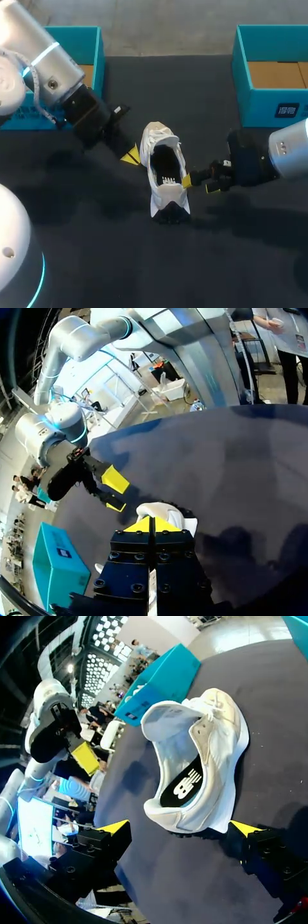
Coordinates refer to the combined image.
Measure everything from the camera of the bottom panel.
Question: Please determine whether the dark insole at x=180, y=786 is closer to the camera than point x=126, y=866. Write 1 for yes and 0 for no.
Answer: 1

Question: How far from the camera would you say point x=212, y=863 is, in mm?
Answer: About 164 mm.

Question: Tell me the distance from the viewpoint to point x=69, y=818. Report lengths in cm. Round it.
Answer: Its depth is about 322 cm.

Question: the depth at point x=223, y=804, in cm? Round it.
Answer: Depth: 16 cm.

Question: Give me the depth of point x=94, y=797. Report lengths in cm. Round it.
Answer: The depth is 346 cm.

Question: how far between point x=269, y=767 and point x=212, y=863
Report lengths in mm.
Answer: Around 179 mm, point to point.

